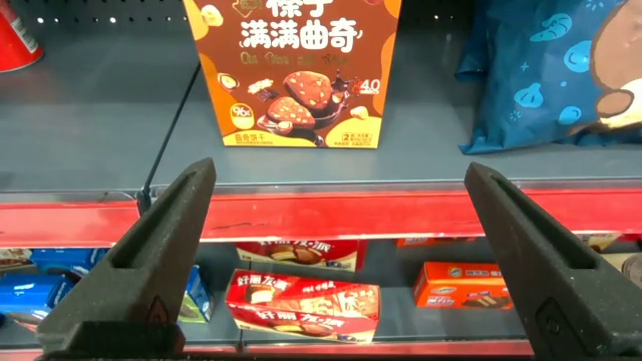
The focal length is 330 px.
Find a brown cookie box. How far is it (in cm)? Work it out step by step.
Location: (300, 69)
Endpoints: (204, 74), (388, 74)
Size in the image = 388 - 204 = 184 px
Physical size ≈ 13.2 cm
Distance from the camera = focal length · physical size / size in the image = 330 · 13.2 / 184 = 23.7 cm
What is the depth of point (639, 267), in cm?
50.2
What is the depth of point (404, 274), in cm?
62.5
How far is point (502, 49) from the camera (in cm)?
25.7
